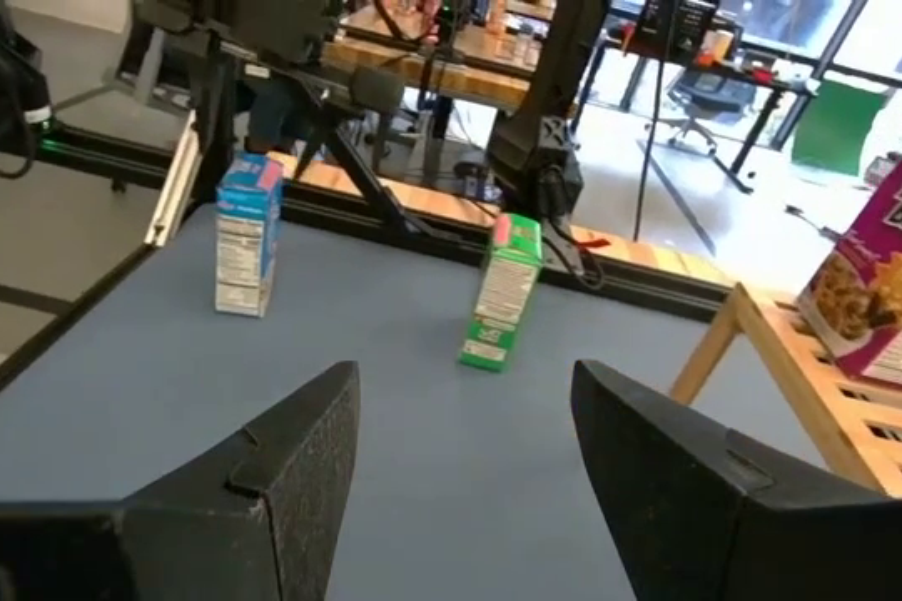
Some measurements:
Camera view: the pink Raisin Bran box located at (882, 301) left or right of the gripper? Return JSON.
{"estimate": "right"}
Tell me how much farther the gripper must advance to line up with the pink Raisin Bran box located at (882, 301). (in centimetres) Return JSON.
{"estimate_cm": 15.9}
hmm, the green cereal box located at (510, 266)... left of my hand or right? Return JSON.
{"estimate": "right"}
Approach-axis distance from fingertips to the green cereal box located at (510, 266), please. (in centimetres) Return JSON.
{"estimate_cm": 31.1}
